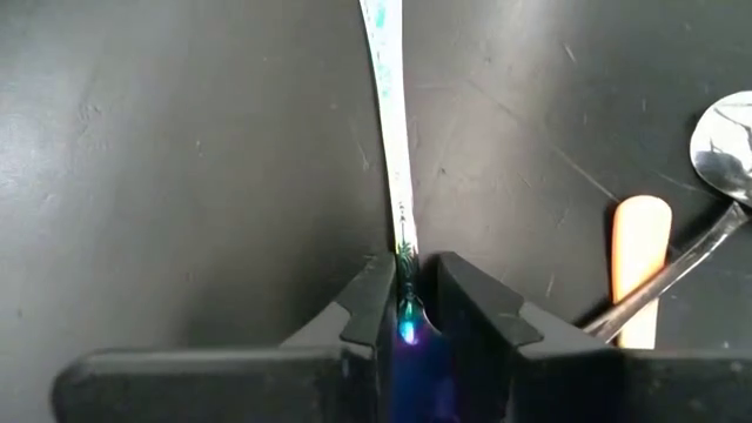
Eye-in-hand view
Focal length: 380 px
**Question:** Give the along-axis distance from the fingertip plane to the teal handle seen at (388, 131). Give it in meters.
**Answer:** About 0.013 meters along the axis.

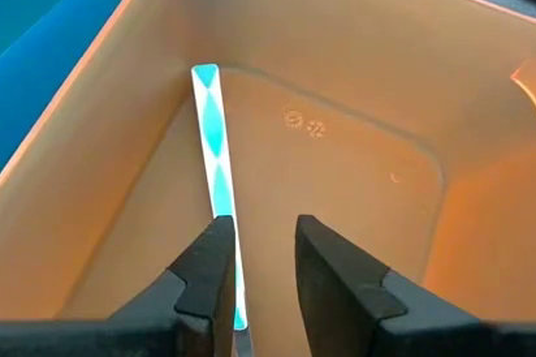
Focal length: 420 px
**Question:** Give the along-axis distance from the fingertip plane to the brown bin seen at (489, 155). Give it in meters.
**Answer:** About 0.040 meters along the axis.

